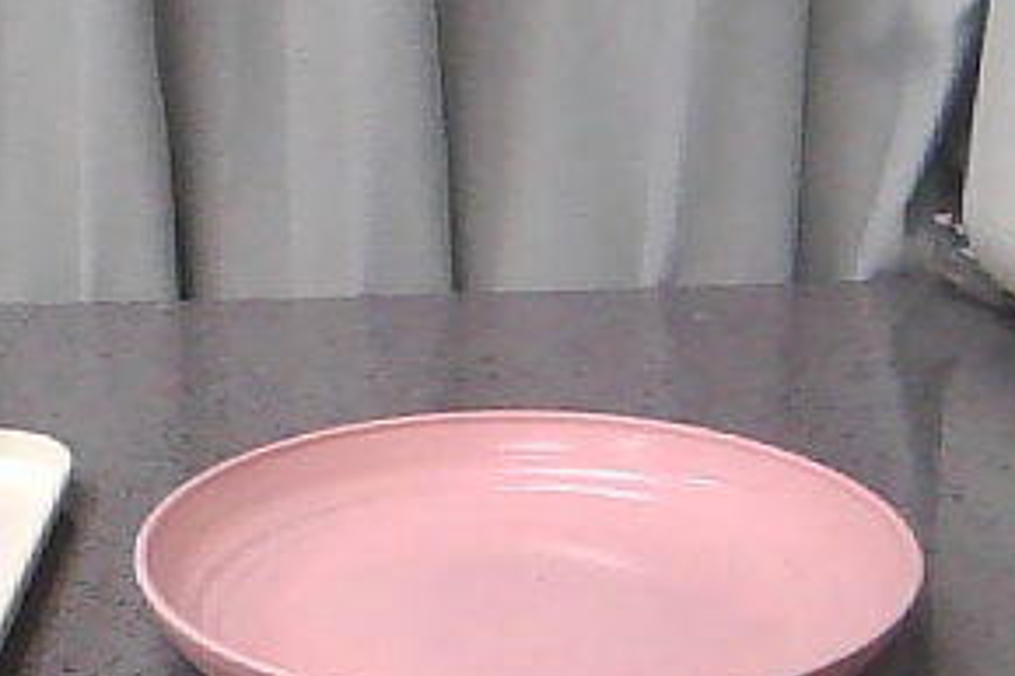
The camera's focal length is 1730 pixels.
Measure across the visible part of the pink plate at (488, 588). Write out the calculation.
Real size: about 18.8 cm
Endpoints: (145, 588), (915, 588)
Size in pixels = 915 - 145 = 770 px
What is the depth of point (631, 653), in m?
0.434
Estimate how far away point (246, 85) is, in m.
0.800
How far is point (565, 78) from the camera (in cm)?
78.8
